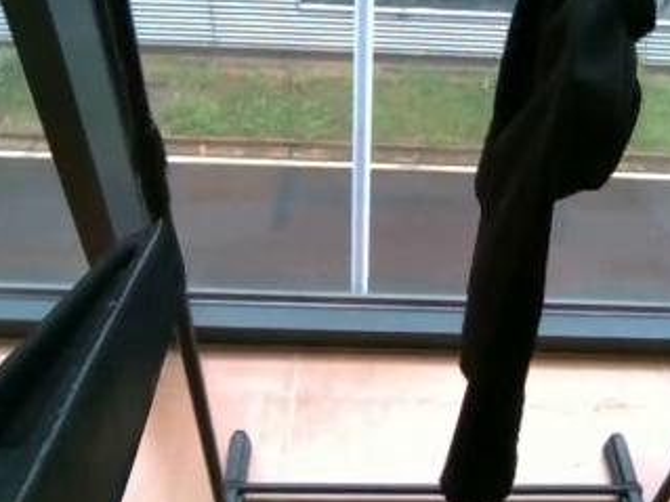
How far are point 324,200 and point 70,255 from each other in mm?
616

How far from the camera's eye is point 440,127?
131.7 cm

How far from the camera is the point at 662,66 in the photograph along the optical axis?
1204mm

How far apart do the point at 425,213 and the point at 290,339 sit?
0.43 m

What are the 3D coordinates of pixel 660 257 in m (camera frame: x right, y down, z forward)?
(0.728, 0.013, 1.474)

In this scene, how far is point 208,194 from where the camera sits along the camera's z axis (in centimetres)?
145.7

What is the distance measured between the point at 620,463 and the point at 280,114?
3.137 ft

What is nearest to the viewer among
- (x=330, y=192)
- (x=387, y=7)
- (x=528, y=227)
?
(x=528, y=227)

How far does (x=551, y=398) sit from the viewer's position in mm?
1456

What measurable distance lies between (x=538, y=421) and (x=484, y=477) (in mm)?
867

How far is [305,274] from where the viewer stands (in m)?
1.59

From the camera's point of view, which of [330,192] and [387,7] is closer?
[387,7]

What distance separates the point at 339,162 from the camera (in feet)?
4.55

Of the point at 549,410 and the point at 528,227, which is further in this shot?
the point at 549,410

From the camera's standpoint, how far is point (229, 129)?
4.436 feet

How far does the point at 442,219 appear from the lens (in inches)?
57.47

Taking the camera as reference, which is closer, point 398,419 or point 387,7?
point 387,7

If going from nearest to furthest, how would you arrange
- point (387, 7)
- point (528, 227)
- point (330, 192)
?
point (528, 227)
point (387, 7)
point (330, 192)

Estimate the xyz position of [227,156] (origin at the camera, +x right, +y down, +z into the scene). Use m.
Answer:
(-0.211, -0.189, 1.393)

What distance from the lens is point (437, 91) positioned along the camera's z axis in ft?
4.17

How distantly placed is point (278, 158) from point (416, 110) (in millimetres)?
294

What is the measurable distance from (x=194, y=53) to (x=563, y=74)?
928mm

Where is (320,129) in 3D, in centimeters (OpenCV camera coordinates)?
(-2.6, -23.6, 133.9)
